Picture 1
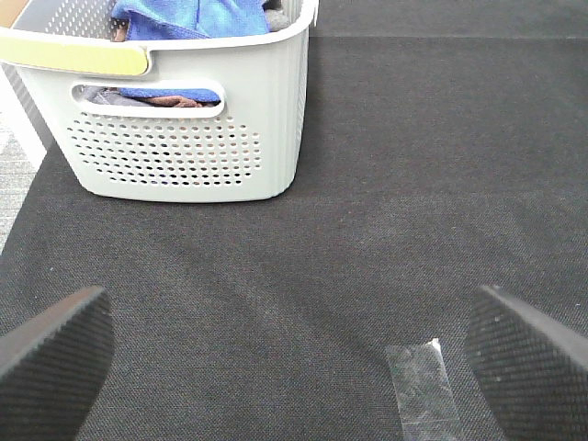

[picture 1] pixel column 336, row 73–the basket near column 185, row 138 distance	314 mm
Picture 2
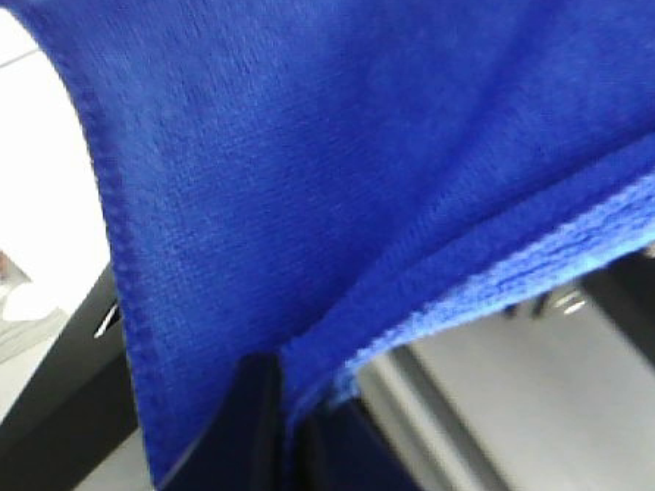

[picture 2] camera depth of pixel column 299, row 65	140 mm
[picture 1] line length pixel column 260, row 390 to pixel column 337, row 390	59 mm
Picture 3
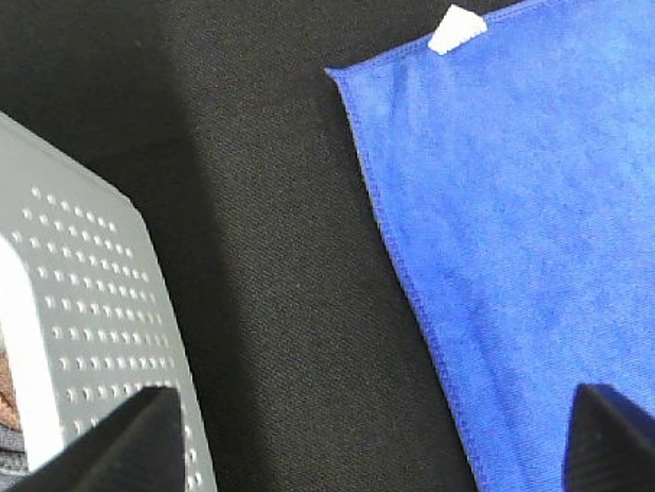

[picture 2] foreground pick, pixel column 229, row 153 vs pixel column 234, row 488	pixel column 234, row 488
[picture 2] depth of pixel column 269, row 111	138 mm
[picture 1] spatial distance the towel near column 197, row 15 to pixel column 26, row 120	239 mm
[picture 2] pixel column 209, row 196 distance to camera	135 mm
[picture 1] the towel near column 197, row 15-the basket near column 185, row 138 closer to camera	the basket
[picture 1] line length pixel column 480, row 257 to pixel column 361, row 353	152 mm
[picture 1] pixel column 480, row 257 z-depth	429 mm
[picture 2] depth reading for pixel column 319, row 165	138 mm
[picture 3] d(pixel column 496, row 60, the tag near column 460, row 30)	24 mm
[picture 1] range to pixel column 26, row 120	524 mm
